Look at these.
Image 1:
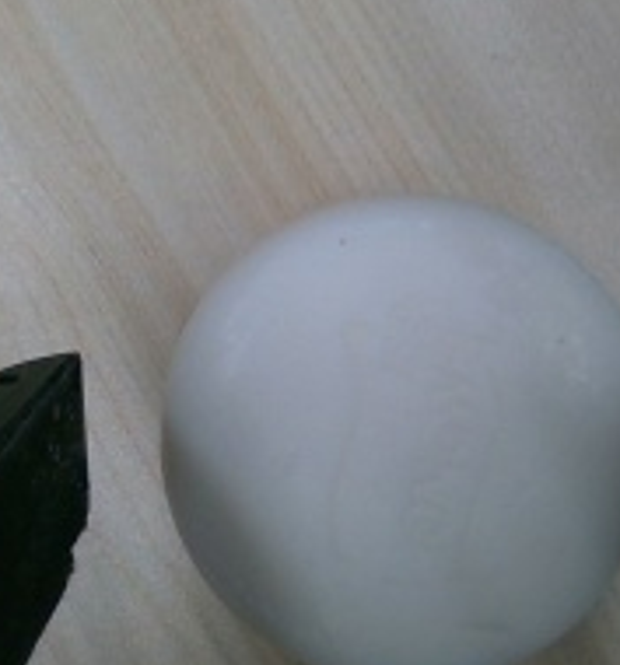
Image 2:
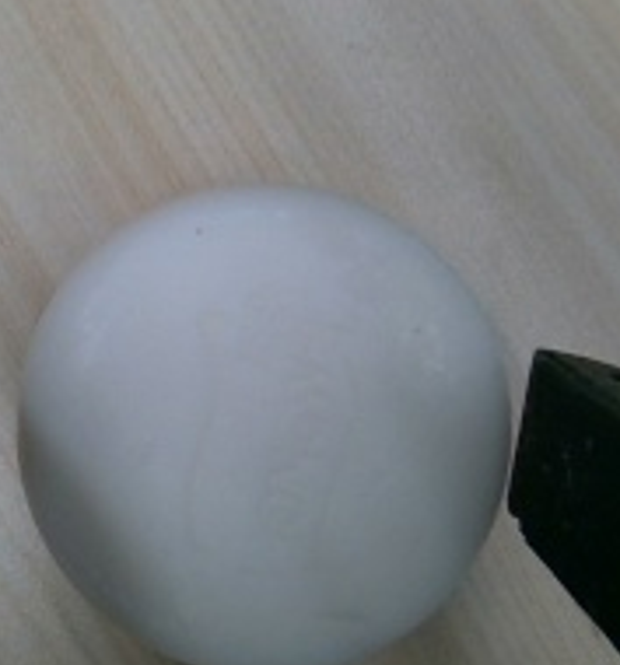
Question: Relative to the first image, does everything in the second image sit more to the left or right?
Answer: left

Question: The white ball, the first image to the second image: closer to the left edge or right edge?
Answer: left edge

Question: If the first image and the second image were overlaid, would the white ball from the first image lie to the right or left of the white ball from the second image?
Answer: right

